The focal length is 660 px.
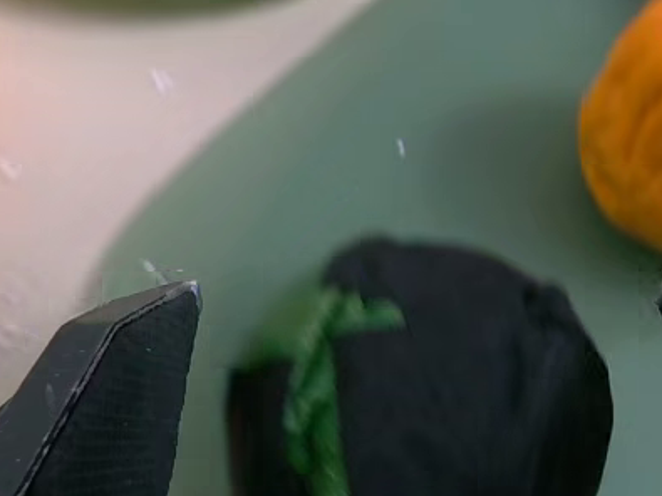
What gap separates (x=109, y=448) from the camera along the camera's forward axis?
0.236 feet

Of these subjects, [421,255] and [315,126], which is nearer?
[421,255]

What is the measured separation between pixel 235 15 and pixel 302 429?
0.494 feet

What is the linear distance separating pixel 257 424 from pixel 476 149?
0.351 ft

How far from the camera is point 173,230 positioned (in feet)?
0.518

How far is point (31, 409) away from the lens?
0.066 metres

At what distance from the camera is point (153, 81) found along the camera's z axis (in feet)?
0.612

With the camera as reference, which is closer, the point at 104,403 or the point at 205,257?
the point at 104,403

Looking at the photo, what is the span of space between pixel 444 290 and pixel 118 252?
0.279 feet

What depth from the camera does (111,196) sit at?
0.539 ft

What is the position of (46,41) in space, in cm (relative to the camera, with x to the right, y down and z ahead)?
(-8.1, -5.9, 19.2)

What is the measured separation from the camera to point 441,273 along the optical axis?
0.345 feet

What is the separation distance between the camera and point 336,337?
94 millimetres

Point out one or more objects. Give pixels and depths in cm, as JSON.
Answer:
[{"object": "dark green-black ball", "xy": [421, 421], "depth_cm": 8.8}]

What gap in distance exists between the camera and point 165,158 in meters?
0.171

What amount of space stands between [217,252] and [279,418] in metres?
0.070

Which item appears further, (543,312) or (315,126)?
(315,126)

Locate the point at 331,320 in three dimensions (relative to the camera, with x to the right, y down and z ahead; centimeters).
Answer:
(0.0, 1.1, 9.6)
